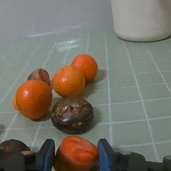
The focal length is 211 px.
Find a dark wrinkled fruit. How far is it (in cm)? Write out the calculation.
Position in the image: (72, 115)
Endpoints: (51, 115), (93, 115)
Size in the image = 93 - 51 = 42 px
Physical size: about 4.0 cm
Depth = focal length * physical size / size in the image = 211 * 4.0 / 42 = 20.1 cm
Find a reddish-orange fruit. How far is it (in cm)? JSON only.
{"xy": [75, 155], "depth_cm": 12.9}
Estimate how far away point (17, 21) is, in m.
0.535
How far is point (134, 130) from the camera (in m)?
0.190
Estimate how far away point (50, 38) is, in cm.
52.5
